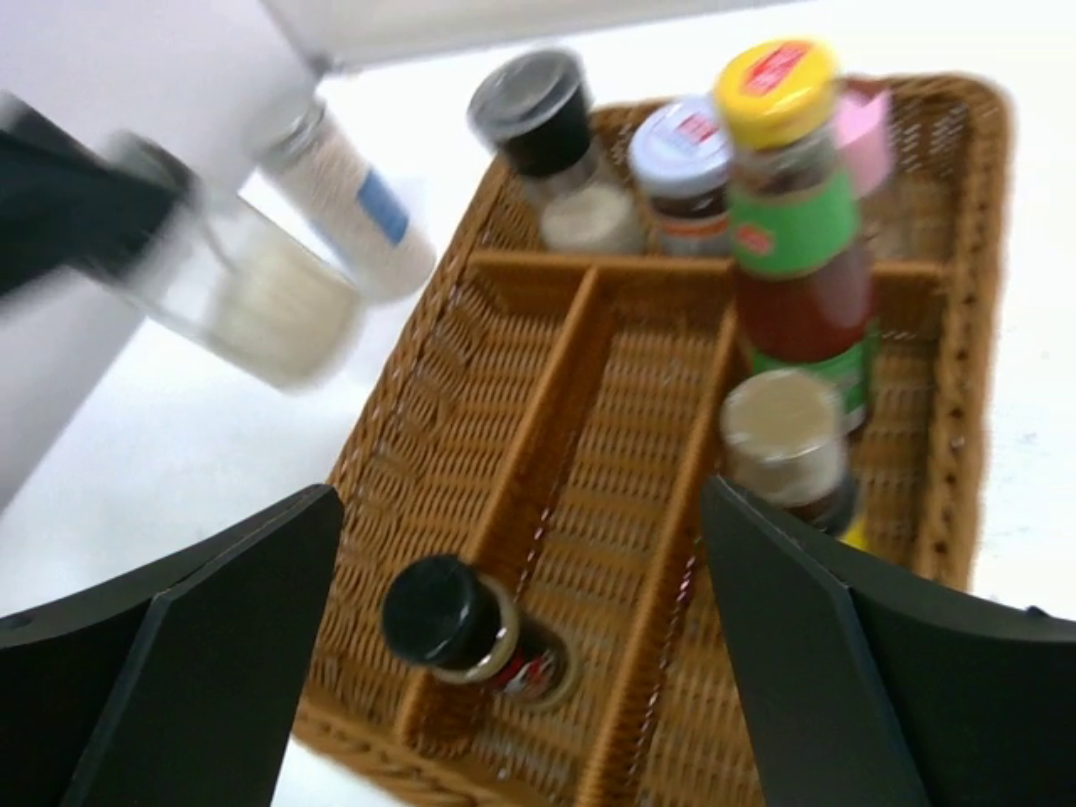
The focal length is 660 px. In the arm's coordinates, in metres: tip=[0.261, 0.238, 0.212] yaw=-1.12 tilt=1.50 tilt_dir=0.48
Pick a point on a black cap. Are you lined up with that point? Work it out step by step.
Black cap: at (439, 612)
Going straight down, the gripper lands at: (698, 676)
Error right in the picture ~ -0.068 m
Error up in the picture ~ 0.007 m
Picture right, in the arm's axes = (cos(yaw), sin(yaw)) = (cos(-1.12), sin(-1.12)) = (0.436, -0.900)
Picture up, in the arm's axes = (-sin(yaw), cos(yaw)) = (0.900, 0.436)
Move = error right * picture right + error up * picture up = -0.068 * (0.436, -0.900) + 0.007 * (0.900, 0.436) = (-0.023, 0.064) m
Target = tip + move = (0.261, 0.238) + (-0.023, 0.064) = (0.238, 0.302) m
Length of the move = sqrt((-0.023)**2 + 0.064**2) = 0.068 m
Lined up (within 0.02 m)? 0.068 >= 0.02, so no
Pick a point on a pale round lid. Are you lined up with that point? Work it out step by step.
Pale round lid: at (782, 424)
Going straight down, the gripper lands at: (698, 676)
Error right in the picture ~ 0.059 m
Error up in the picture ~ 0.023 m
Picture right, in the arm's axes = (cos(yaw), sin(yaw)) = (cos(-1.12), sin(-1.12)) = (0.436, -0.900)
Picture up, in the arm's axes = (-sin(yaw), cos(yaw)) = (0.900, 0.436)
Move = error right * picture right + error up * picture up = 0.059 * (0.436, -0.900) + 0.023 * (0.900, 0.436) = (0.046, -0.043) m
Target = tip + move = (0.261, 0.238) + (0.046, -0.043) = (0.307, 0.195) m
Length of the move = sqrt(0.046**2 + (-0.043)**2) = 0.063 m
Lined up (within 0.02 m)? 0.063 >= 0.02, so no
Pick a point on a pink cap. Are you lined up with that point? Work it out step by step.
Pink cap: at (865, 147)
Going straight down, the gripper lands at: (698, 676)
Error right in the picture ~ 0.118 m
Error up in the picture ~ 0.168 m
Picture right, in the arm's axes = (cos(yaw), sin(yaw)) = (cos(-1.12), sin(-1.12)) = (0.436, -0.900)
Picture up, in the arm's axes = (-sin(yaw), cos(yaw)) = (0.900, 0.436)
Move = error right * picture right + error up * picture up = 0.118 * (0.436, -0.900) + 0.168 * (0.900, 0.436) = (0.203, -0.033) m
Target = tip + move = (0.261, 0.238) + (0.203, -0.033) = (0.464, 0.205) m
Length of the move = sqrt(0.203**2 + (-0.033)**2) = 0.206 m
Lined up (within 0.02 m)? 0.206 >= 0.02, so no
